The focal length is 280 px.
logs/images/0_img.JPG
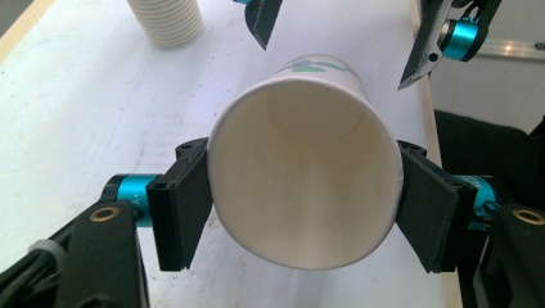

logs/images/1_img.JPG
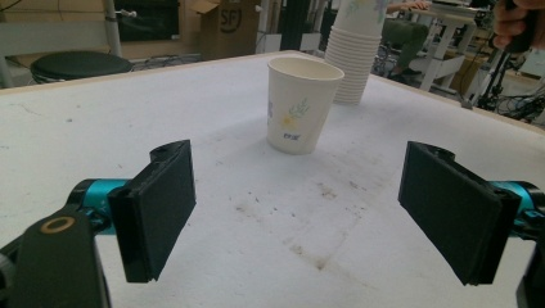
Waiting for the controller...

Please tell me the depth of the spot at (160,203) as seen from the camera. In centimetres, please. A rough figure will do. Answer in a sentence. From the viewpoint of this photo, the spot at (160,203) is 8 centimeters away.
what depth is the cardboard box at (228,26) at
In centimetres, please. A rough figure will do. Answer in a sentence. The depth of the cardboard box at (228,26) is 242 centimeters.
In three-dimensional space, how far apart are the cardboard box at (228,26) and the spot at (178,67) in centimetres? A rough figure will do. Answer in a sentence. The actual distance between the cardboard box at (228,26) and the spot at (178,67) is close to 219 centimeters.
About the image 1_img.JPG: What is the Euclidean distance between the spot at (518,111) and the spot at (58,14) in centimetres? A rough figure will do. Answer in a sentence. A string stretched from the spot at (518,111) to the spot at (58,14) would measure 331 centimeters.
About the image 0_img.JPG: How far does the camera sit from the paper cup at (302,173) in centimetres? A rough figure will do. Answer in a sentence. The paper cup at (302,173) is at a depth of 14 centimeters.
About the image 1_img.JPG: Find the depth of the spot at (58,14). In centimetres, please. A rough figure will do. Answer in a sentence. In camera coordinates, the spot at (58,14) has a depth of 164 centimeters.
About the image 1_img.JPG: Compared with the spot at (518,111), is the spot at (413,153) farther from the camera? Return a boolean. false
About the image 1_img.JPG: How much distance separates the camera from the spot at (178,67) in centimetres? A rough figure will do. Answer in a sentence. Relative to the camera, the spot at (178,67) sits at a depth of 46 centimeters.
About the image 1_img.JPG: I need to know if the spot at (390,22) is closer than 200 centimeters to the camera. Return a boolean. false
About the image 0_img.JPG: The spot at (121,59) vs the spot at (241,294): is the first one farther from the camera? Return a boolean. true
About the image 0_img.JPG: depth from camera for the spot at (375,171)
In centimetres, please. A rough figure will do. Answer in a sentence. The spot at (375,171) sits 10 centimeters from the camera.
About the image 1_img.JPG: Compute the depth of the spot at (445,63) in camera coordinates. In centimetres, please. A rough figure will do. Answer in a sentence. Seen from the camera, the spot at (445,63) lies at a depth of 241 centimeters.
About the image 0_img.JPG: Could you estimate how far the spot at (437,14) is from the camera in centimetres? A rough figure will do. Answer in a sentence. The depth of the spot at (437,14) is 12 centimeters.
